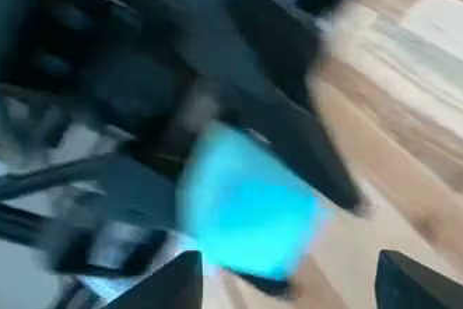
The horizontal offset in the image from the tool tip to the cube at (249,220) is 1.0 cm to the left.
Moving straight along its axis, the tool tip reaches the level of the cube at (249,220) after 3.9 cm.
